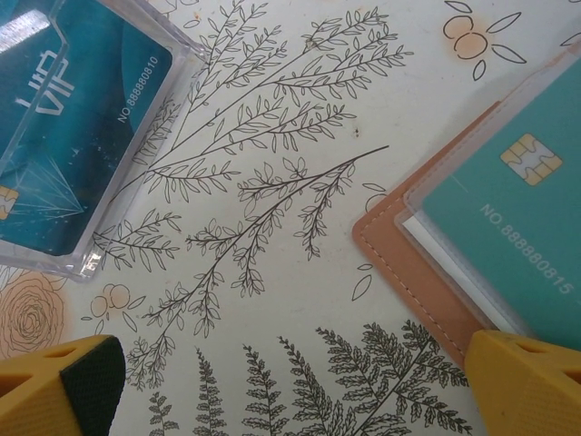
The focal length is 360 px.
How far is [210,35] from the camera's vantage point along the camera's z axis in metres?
0.146

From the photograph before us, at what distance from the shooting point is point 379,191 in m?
0.113

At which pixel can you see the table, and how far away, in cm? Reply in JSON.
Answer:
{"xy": [272, 182], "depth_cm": 12.5}

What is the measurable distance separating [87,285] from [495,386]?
14.3 centimetres

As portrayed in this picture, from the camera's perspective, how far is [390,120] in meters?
0.116

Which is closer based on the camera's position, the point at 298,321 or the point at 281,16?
the point at 298,321

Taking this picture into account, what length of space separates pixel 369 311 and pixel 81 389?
0.252 feet

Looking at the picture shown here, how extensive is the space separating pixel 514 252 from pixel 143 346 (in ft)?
0.404

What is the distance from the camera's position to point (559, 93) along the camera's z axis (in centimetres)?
8.7

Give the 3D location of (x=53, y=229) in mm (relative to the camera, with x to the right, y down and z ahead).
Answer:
(-86, 4, 130)

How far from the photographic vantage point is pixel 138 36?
129 millimetres

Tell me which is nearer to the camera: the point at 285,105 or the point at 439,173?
the point at 439,173

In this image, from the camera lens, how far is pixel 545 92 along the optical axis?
8.9cm

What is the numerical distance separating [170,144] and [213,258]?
5.0 centimetres

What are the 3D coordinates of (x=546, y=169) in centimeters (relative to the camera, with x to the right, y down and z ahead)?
(6.5, -1.2, 8.9)

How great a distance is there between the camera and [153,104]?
13.8 centimetres

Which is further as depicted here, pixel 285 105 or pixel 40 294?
pixel 40 294

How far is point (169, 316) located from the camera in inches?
5.07
